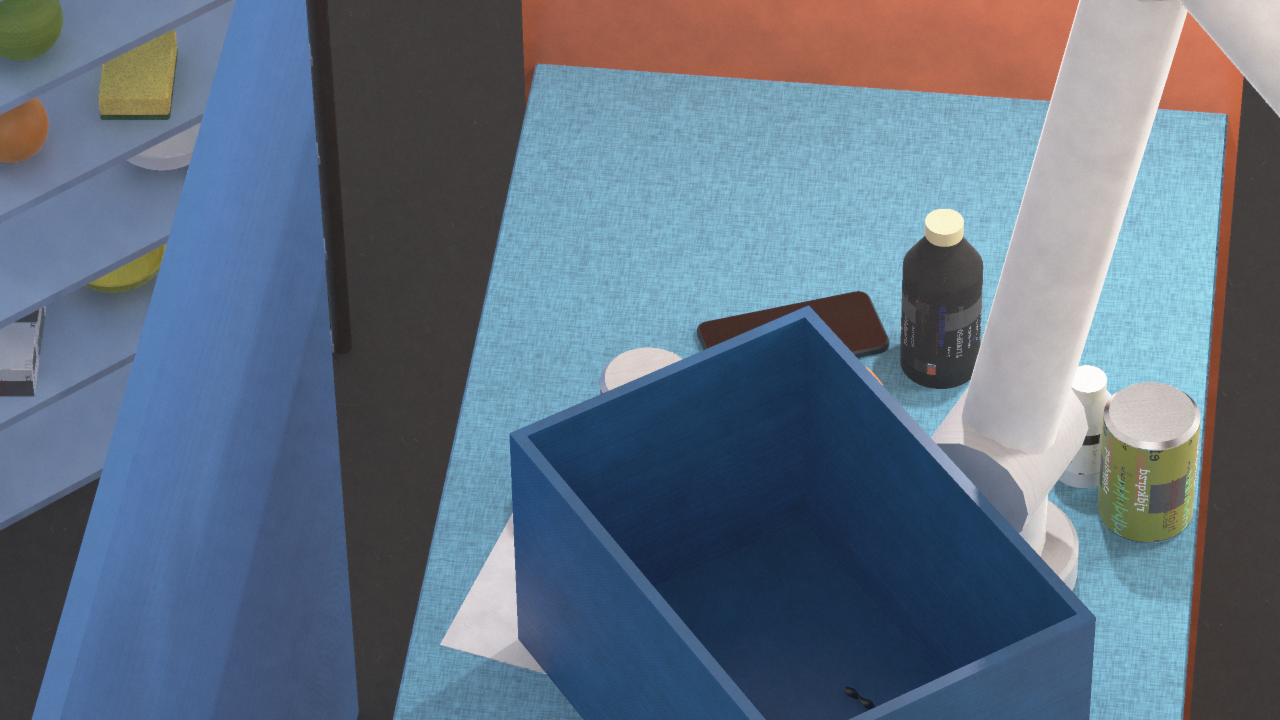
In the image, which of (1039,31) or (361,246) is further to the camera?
(361,246)

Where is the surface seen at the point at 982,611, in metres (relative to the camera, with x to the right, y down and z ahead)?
(0.252, 0.185, 3.941)

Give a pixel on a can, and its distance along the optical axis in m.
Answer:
(1148, 462), 4.090 m

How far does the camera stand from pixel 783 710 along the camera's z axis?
13.221ft

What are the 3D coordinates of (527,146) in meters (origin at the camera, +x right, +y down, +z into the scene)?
(-0.094, -0.179, 4.503)

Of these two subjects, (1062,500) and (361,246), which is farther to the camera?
(361,246)

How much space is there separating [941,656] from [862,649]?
0.069 meters

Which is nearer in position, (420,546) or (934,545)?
(934,545)

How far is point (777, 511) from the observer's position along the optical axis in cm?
415.0

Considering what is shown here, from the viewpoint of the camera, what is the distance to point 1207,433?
4780mm

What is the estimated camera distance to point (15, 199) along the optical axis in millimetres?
5157

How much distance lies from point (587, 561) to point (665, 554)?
22.1 cm

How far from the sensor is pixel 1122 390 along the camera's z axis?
4122 mm

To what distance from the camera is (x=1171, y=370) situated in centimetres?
429.6

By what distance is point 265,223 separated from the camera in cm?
447.9

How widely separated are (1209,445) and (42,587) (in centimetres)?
124.1

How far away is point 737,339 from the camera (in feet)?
13.149

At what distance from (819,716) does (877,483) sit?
0.591 feet
